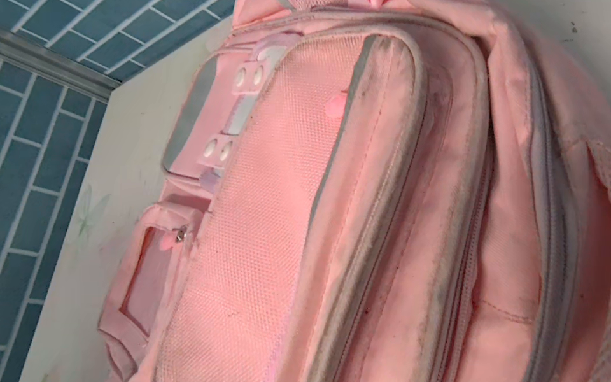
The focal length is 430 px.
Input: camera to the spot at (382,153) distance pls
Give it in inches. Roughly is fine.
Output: 7 in, roughly.
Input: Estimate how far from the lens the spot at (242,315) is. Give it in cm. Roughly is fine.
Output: About 24 cm.
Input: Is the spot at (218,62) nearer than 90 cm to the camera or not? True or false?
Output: True
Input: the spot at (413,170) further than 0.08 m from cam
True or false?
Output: True
